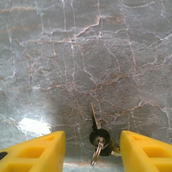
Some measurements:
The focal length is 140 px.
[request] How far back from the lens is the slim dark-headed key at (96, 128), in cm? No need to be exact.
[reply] 9
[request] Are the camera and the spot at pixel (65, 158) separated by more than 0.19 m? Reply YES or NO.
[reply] NO
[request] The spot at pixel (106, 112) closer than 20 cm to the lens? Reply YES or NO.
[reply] YES
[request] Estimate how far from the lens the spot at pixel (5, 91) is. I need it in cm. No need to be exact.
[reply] 10
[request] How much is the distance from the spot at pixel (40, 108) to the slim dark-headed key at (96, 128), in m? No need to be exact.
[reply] 0.04
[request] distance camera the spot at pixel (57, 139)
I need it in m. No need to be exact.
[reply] 0.08
